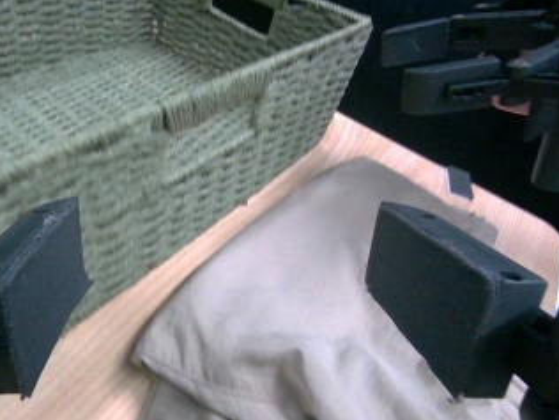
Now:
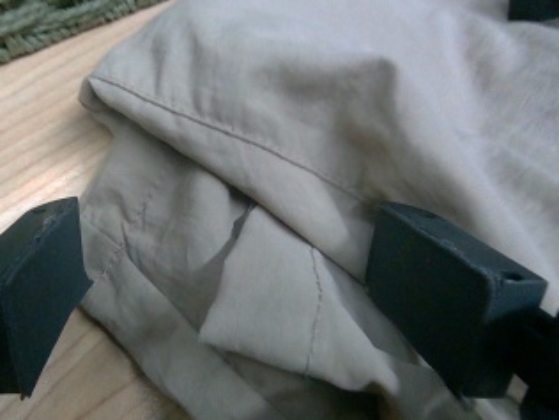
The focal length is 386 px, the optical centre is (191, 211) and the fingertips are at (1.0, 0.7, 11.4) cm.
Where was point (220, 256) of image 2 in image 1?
out of view
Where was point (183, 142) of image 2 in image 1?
[200, 398]
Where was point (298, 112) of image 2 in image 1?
[259, 373]
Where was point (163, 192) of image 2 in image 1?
[189, 418]
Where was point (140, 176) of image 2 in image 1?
[176, 412]
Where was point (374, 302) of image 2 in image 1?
out of view
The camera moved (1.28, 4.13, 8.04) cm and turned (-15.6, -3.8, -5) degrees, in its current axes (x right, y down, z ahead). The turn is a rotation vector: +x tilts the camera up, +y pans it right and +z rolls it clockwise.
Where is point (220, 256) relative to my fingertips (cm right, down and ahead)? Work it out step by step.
In image 1: out of view, so can't triangulate
Estimated depth ~ 8.5 cm
Right of the camera = (x - centre x) * depth / focal length = (220 - 191) * 8.5 / 386 = 0.6 cm
Down from the camera = (y - centre y) * depth / focal length = (256 - 211) * 8.5 / 386 = 1.0 cm
Offset = (right, down, depth) - fingertips = (0.6, 1.0, 8.5) - (1.0, 0.7, 11.4) = (-0.4, 0.3, -2.9) cm
Would closing now pinch that exact spot? maybe
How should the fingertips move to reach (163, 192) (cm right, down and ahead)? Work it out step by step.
In image 1: (189, 418)
Lens distortion: small
Corrected for the turn = (189, 418) rotated by (15.6, 3.8, 5) degrees = (202, 298)
Disparity in y = 298 - 192 = 106 px
Pixels from centre = 298 - 211 = 87 px
Depth = (focal length * move down - pixels from centre * move ahead) / disparity = (386 * 4.13 - 87 * 8.04) / 106 = (1594.18 - 699.48) / 106 = 894.7 / 106 = 8.4 cm
Right of the camera = (x - centre x) * depth / focal length = (163 - 191) * 8.4 / 386 = -0.6 cm
Down from the camera = (y - centre y) * depth / focal length = (192 - 211) * 8.4 / 386 = -0.4 cm
Offset = (right, down, depth) - fingertips = (-0.6, -0.4, 8.4) - (1.0, 0.7, 11.4) = (-1.6, -1.1, -3.0) cm
Would closing now pinch that exact spot? no
